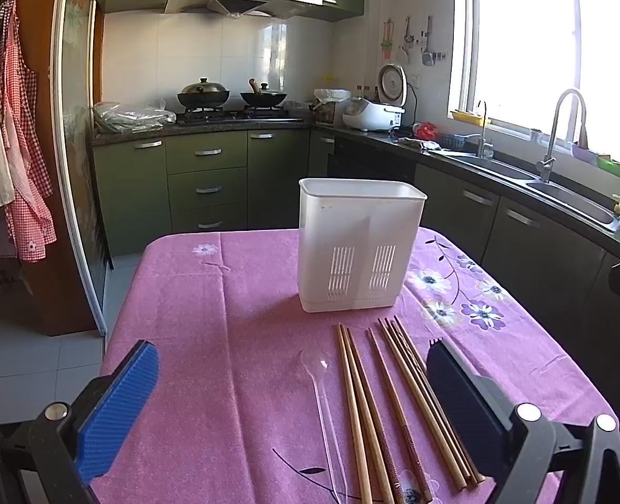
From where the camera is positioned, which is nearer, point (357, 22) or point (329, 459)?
point (329, 459)

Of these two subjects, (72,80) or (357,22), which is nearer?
(72,80)

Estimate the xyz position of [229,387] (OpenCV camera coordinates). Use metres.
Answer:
(-0.078, 0.133, 0.291)

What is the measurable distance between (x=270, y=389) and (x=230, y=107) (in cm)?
219.7

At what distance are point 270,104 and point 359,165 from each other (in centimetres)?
82.3

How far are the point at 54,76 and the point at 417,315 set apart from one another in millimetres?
1236

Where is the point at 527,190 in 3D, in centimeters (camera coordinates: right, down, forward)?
(69.5, -19.5, 84.7)

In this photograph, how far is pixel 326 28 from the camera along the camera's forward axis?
214.4 centimetres

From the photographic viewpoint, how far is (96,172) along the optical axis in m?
1.40

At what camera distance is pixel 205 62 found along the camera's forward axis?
1871 millimetres

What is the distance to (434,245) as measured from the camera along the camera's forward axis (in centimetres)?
61.5

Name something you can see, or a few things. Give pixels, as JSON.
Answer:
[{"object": "window", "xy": [579, 68]}]

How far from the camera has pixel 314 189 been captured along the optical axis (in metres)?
0.38

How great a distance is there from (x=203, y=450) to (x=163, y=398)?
71 mm

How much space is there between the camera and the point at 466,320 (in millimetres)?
410

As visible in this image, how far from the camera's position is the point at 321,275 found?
1.246 ft

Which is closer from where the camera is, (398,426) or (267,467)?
(267,467)

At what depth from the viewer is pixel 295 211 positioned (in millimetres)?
2130
